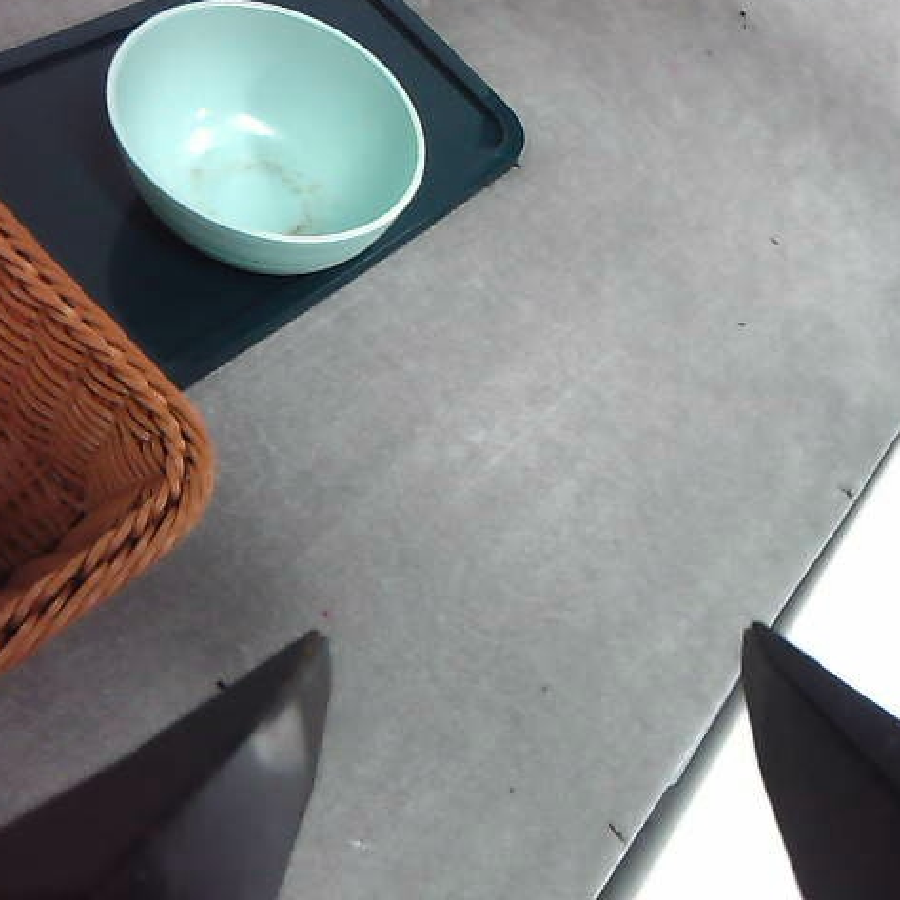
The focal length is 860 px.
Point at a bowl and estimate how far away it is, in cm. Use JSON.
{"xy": [265, 132], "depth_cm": 39.7}
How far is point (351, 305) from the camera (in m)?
0.390
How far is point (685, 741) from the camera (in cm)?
36.5
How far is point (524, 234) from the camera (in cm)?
44.6
